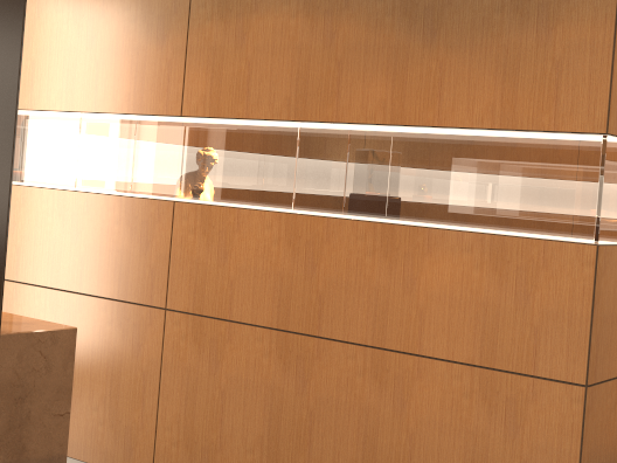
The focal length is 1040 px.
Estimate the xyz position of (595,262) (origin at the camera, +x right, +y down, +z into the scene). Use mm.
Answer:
(1040, 114, 3693)

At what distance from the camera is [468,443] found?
13.2ft

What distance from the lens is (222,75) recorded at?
4825 mm

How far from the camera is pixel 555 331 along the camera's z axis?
12.4ft

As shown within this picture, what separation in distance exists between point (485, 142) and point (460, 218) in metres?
0.31

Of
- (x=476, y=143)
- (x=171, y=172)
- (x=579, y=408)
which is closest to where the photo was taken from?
(x=579, y=408)

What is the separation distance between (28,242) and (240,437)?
173 centimetres

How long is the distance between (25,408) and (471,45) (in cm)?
219

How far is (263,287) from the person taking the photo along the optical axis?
4657 millimetres

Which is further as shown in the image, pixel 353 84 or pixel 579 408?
pixel 353 84

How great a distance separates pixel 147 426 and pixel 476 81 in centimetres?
234

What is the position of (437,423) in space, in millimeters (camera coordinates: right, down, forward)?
(511, 759, 4094)

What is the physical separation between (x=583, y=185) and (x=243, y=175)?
5.42 feet

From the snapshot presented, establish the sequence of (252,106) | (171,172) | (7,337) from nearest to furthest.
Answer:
(7,337), (252,106), (171,172)

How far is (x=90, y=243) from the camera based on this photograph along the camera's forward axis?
5.36 metres

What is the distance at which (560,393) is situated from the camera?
3.77m

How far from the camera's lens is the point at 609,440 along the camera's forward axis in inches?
154

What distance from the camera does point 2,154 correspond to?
3.12 feet

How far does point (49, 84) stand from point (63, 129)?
265 millimetres

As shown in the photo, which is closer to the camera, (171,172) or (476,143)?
(476,143)

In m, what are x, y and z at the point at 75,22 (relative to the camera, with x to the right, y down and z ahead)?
(-1.20, -1.08, 5.46)

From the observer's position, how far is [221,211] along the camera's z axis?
482 cm

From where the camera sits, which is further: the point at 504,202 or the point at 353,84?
the point at 353,84
